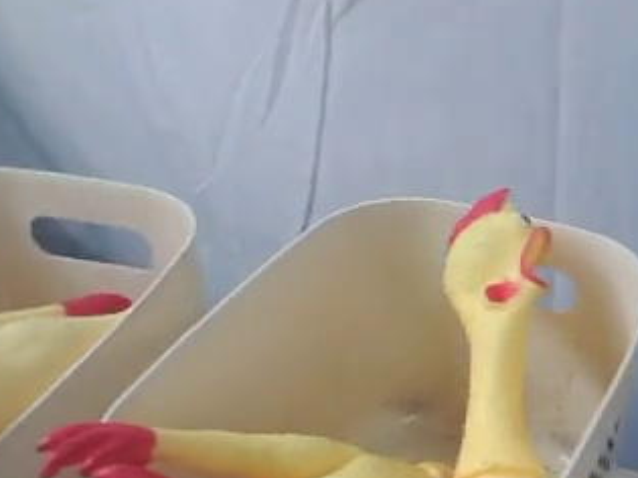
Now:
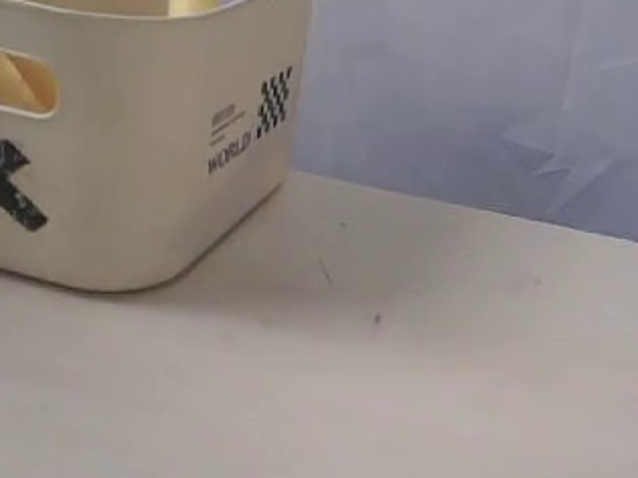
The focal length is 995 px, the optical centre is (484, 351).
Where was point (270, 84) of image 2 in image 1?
[596, 463]
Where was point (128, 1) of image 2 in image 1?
[418, 295]
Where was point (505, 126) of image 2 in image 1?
out of view
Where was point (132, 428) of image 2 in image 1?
out of view
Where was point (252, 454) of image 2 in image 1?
out of view
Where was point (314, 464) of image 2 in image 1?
out of view
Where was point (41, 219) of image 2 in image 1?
out of view
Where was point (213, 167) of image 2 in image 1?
out of view
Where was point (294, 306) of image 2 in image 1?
out of view
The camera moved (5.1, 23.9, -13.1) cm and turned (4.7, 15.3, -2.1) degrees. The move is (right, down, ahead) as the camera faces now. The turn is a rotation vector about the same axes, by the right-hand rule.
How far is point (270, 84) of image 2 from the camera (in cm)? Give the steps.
Same point in image 1: (596, 463)
Lens distortion: small
Without the rotation = (596, 463) rotated by (-4.7, -15.3, 2.1) degrees = (322, 547)
Parallax in y = 547 - 84 = 463 px
Pixels from centre = 547 - 351 = 196 px
Depth = (focal length · move down - pixels from centre · move ahead) / parallax = (995 · 23.9 - 196 · (-13.1)) / 463 = (23780.5 - (-2567.6)) / 463 = 26348.1 / 463 = 56.9 cm
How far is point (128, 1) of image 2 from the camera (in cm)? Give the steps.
Same point in image 1: (418, 295)
Lens distortion: small
Without the rotation = (418, 295) rotated by (-4.7, -15.3, 2.1) degrees = (140, 369)
Parallax in y = 369 - 1 = 368 px
Pixels from centre = 369 - 351 = 18 px
Depth = (focal length · move down - pixels from centre · move ahead) / parallax = (995 · 23.9 - 18 · (-13.1)) / 368 = (23780.5 - (-235.8)) / 368 = 24016.3 / 368 = 65.3 cm
